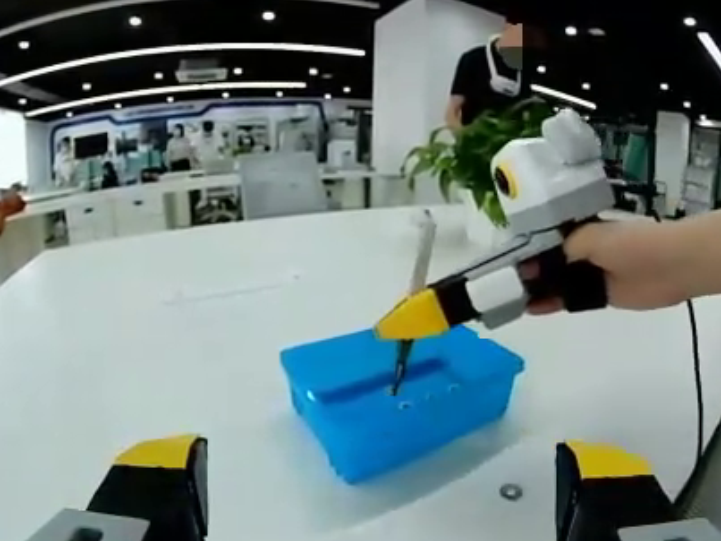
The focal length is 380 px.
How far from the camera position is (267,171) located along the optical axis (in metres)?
1.786

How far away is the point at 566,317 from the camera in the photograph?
46.3cm

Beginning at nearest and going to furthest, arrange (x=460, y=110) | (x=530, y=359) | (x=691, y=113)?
1. (x=530, y=359)
2. (x=460, y=110)
3. (x=691, y=113)

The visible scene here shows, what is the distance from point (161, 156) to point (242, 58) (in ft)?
5.755

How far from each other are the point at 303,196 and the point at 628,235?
5.887 ft

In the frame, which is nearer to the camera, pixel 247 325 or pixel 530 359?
pixel 530 359

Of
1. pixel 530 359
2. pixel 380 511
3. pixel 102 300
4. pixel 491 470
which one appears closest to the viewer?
pixel 380 511

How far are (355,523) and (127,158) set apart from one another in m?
5.590

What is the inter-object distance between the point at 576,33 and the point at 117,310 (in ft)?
14.486

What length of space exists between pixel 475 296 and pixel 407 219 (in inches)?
35.67

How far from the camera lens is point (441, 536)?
0.187 meters

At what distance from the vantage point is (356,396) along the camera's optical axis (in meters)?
0.324

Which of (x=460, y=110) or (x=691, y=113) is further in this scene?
(x=691, y=113)

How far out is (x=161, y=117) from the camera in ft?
14.765

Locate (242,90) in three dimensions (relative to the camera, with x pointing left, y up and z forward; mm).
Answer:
(1691, 2492, 4696)

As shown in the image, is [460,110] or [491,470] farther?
[460,110]

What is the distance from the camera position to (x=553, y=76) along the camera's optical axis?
399.3 centimetres

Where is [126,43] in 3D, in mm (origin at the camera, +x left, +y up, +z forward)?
(2963, 2737, 3390)

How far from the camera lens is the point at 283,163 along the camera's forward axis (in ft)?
6.052

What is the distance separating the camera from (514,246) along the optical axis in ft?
0.850

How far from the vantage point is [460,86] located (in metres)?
1.561

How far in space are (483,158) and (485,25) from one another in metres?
3.005

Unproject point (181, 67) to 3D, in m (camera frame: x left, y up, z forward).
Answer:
(2.568, 2.807, 4.334)
